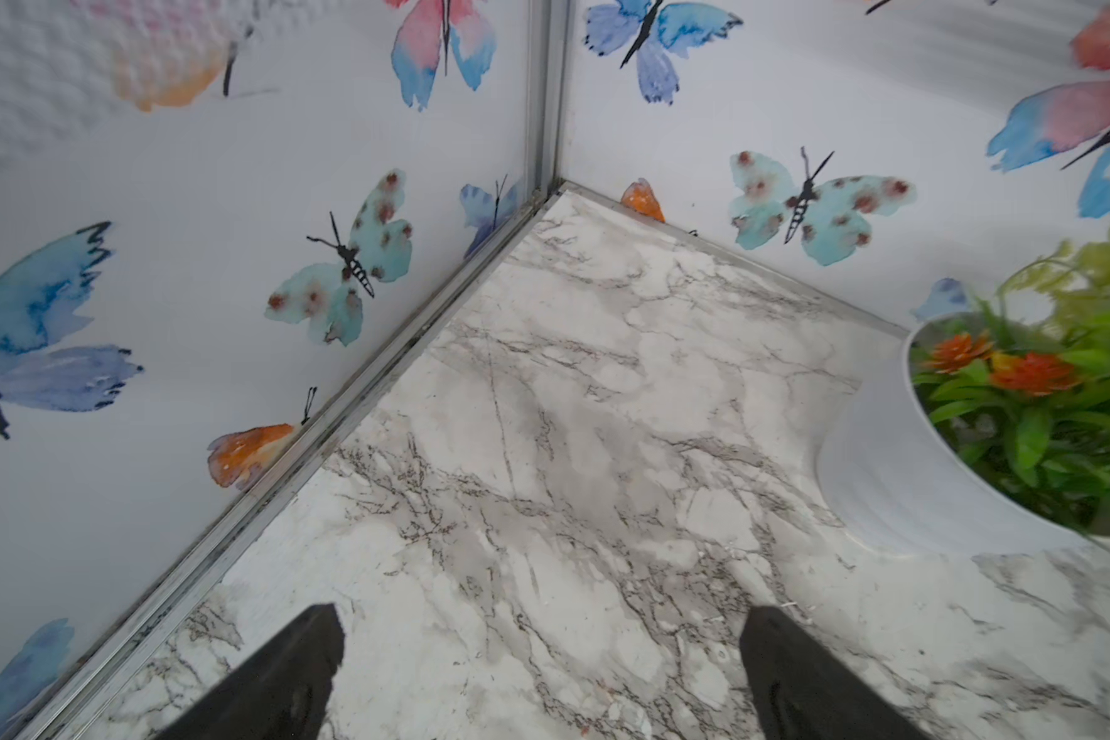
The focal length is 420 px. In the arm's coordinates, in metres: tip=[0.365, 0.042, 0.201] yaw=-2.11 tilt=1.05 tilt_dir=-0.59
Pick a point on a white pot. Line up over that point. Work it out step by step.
White pot: pixel (906, 495)
Where the gripper would land: (514, 658)
Gap right in the picture ~ 0.220 m
Gap up in the picture ~ 0.071 m
Picture right, in the arm's axes = (cos(yaw), sin(yaw)) = (cos(-2.11), sin(-2.11)) = (-0.513, -0.858)
Picture up, in the arm's axes = (-sin(yaw), cos(yaw)) = (0.858, -0.513)
Move = gap right * picture right + gap up * picture up = 0.220 * (-0.513, -0.858) + 0.071 * (0.858, -0.513) = (-0.052, -0.225) m
Goal = tip + move = (0.365, 0.042) + (-0.052, -0.225) = (0.313, -0.183) m
Length of the move = sqrt((-0.052)**2 + (-0.225)**2) = 0.231 m
Lined up before moving (within 0.02 m)? 0.231 >= 0.02, so no
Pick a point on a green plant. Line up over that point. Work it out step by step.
Green plant: pixel (1023, 390)
Where the gripper would land: (514, 658)
Gap right in the picture ~ 0.231 m
Gap up in the picture ~ 0.094 m
Picture right, in the arm's axes = (cos(yaw), sin(yaw)) = (cos(-2.11), sin(-2.11)) = (-0.513, -0.858)
Picture up, in the arm's axes = (-sin(yaw), cos(yaw)) = (0.858, -0.513)
Move = gap right * picture right + gap up * picture up = 0.231 * (-0.513, -0.858) + 0.094 * (0.858, -0.513) = (-0.038, -0.246) m
Goal = tip + move = (0.365, 0.042) + (-0.038, -0.246) = (0.327, -0.204) m
Length of the move = sqrt((-0.038)**2 + (-0.246)**2) = 0.249 m
Lined up before moving (within 0.02 m)? 0.249 >= 0.02, so no
